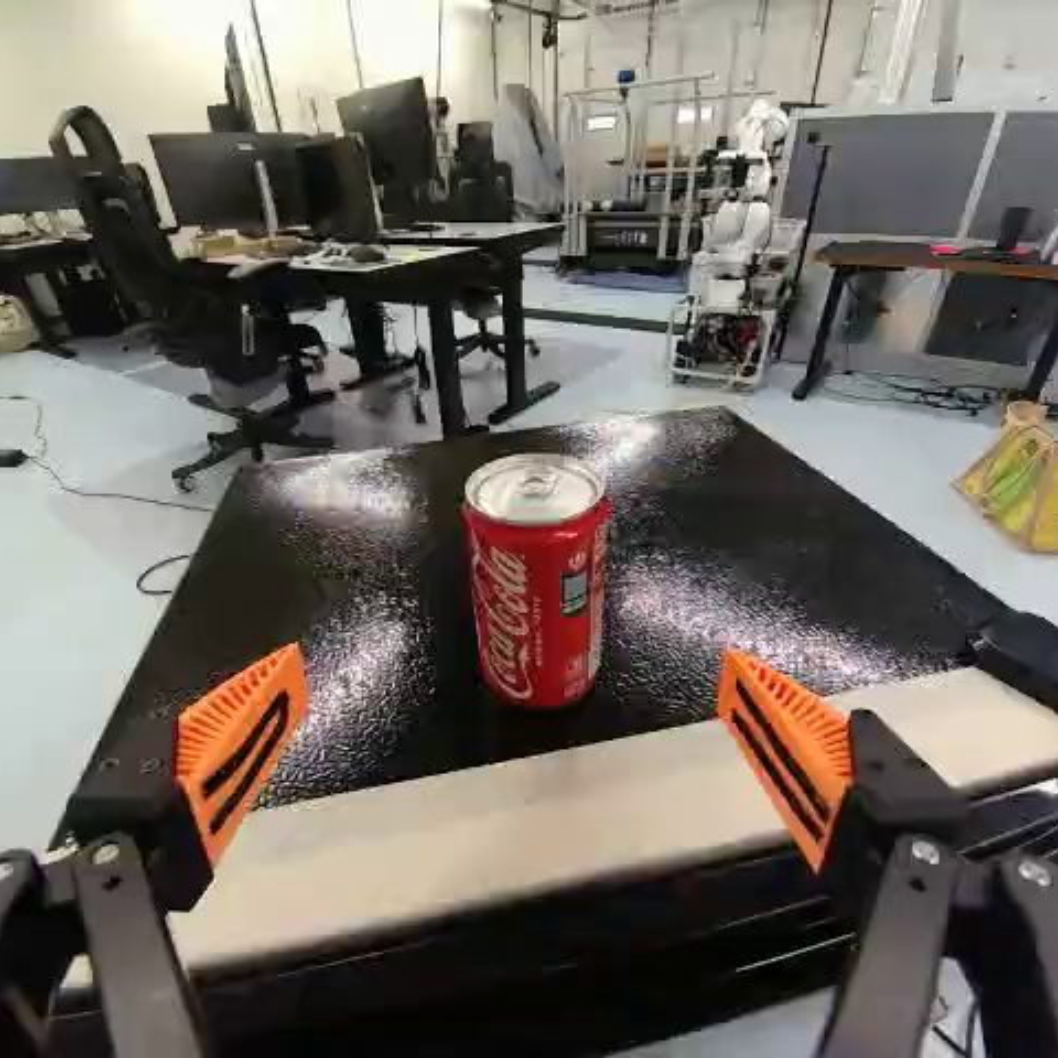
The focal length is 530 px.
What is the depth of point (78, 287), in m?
4.197
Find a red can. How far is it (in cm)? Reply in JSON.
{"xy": [536, 508], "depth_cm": 19.5}
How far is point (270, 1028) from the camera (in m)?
0.162
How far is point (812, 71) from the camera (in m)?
5.230
